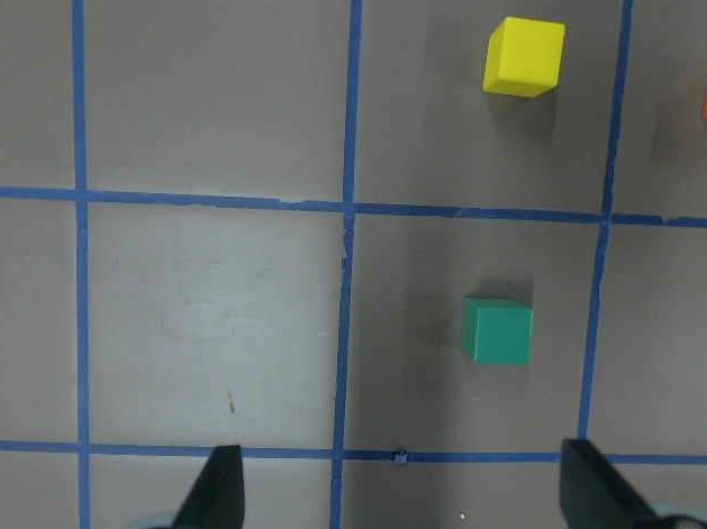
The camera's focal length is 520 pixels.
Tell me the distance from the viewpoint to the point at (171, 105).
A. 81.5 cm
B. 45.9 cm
B.
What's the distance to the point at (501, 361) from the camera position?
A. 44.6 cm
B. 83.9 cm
A.
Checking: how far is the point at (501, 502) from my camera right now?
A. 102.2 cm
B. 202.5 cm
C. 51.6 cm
C.
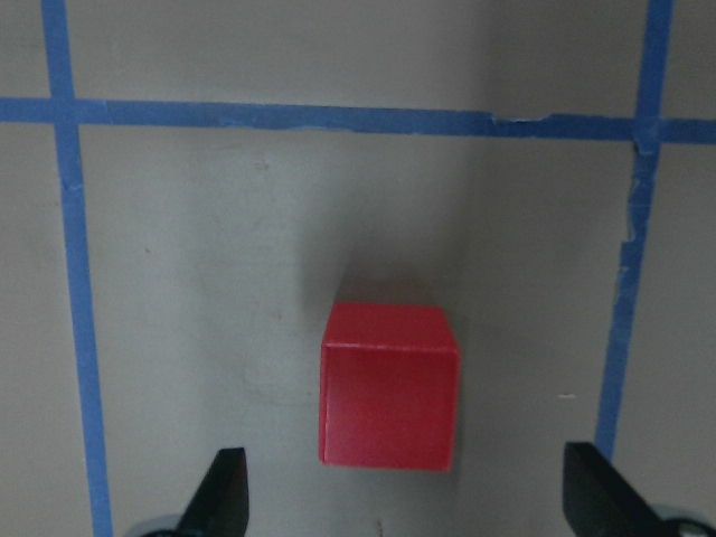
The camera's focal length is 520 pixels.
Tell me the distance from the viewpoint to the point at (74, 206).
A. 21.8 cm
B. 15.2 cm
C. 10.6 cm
A.
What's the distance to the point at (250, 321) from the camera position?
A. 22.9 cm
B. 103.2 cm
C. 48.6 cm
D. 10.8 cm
A.
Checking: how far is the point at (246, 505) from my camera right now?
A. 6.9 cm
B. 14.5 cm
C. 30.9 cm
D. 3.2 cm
B.
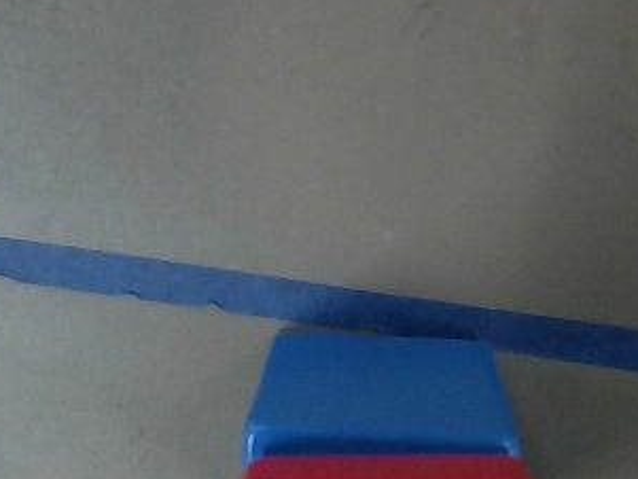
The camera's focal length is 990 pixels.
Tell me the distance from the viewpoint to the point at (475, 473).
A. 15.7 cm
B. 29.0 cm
A.
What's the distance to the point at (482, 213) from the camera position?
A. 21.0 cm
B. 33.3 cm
A.
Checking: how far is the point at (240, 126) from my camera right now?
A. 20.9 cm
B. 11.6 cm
A.
